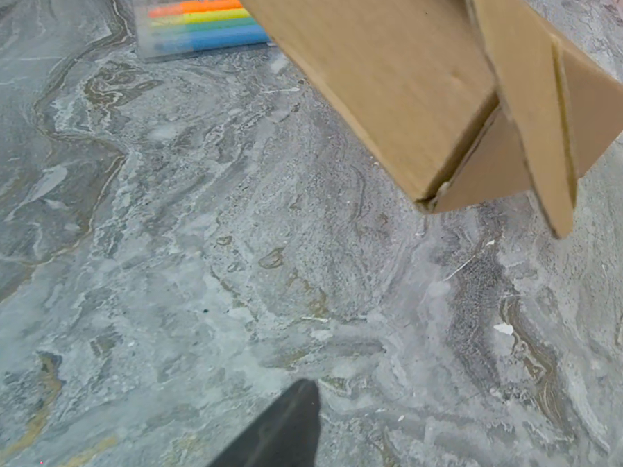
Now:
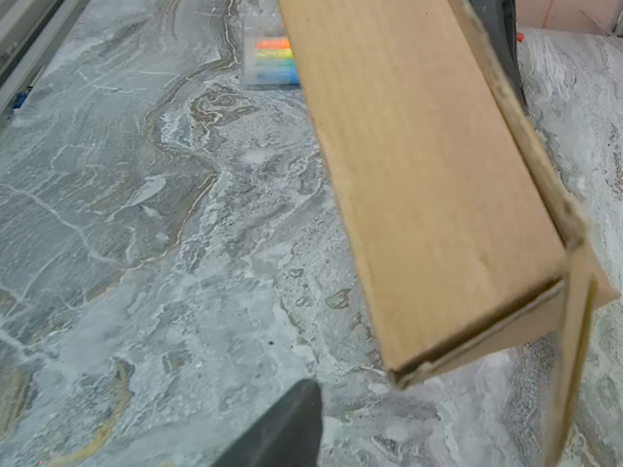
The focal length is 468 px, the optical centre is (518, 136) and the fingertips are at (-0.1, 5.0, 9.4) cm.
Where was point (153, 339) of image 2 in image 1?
[78, 328]
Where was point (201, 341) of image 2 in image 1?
[130, 320]
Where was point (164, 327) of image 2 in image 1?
[88, 314]
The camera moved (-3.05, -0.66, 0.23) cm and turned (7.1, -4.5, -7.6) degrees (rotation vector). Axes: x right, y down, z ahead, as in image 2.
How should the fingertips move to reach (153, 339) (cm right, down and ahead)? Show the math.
Match in image 1: (78, 328)
Lens distortion: small
Corrected for the turn = (78, 328) rotated by (-7.1, 4.5, 7.6) degrees = (99, 325)
Disparity in x = 99 − 153 = -54 px
Pixels from centre = 99 − 518 = -419 px
Depth = (focal length × move right − pixels from centre × move ahead) ÷ disparity = (468 × (-3.05) − (-419) × 0.23) ÷ (-54) = (-1427.4 − (-96.37)) ÷ (-54) = -1331.03 ÷ (-54) = 24.6 cm
Right of the camera ≈ -19.1 cm
Down from the camera ≈ 10.0 cm
Offset = (right, down, depth) − fingertips = (-19.1, 10.0, 24.6) − (-0.1, 5.0, 9.4) = (-19.0, 5.0, 15.2) cm
Is that point where the fingertips would close? no
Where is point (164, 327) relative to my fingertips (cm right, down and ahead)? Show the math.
Match in image 1: (88, 314)
Lens distortion: small
Corrected for the turn = (88, 314) rotated by (-7.1, 4.5, 7.6) degrees = (111, 312)
Disparity in x = 111 − 164 = -53 px
Pixels from centre = 111 − 518 = -407 px
Depth = (focal length × move right − pixels from centre × move ahead) ÷ disparity = (468 × (-3.05) − (-407) × 0.23) ÷ (-53) = (-1427.4 − (-93.61)) ÷ (-53) = -1333.79 ÷ (-53) = 25.2 cm
Right of the camera ≈ -19.0 cm
Down from the camera ≈ 9.7 cm
Offset = (right, down, depth) − fingertips = (-19.0, 9.7, 25.2) − (-0.1, 5.0, 9.4) = (-18.9, 4.7, 15.8) cm
Is that point where the fingertips would close? no
